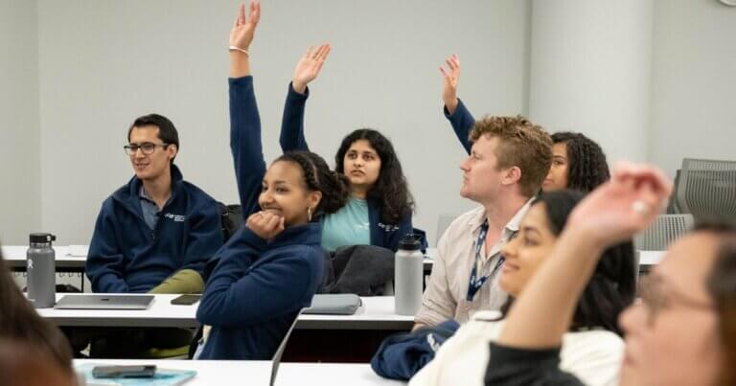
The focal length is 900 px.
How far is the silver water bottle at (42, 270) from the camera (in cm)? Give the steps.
Edges: (41, 232), (40, 308)
Real size ≈ 25.8 cm
Apparent size = √((41 − 40)² + (308 − 232)²) = 76 px
Distance from the camera = focal length × real size ÷ apparent size = 900 × 25.8 ÷ 76 = 305.5 cm
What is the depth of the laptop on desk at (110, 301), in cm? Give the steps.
Edges: (56, 301), (152, 301)
Real size ≈ 33.1 cm
Apparent size = 152 − 56 = 96 px
Distance from the camera = focal length × real size ÷ apparent size = 900 × 33.1 ÷ 96 = 310.3 cm
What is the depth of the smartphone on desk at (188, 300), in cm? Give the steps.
Edges: (171, 299), (199, 299)
Real size ≈ 9.9 cm
Apparent size = 199 − 171 = 28 px
Distance from the camera = focal length × real size ÷ apparent size = 900 × 9.9 ÷ 28 = 318.2 cm
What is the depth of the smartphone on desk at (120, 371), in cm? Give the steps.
Edges: (91, 372), (155, 371)
Real size ≈ 15.3 cm
Apparent size = √((155 − 91)² + (372 − 371)²) = 64 px
Distance from the camera = focal length × real size ÷ apparent size = 900 × 15.3 ÷ 64 = 215.2 cm
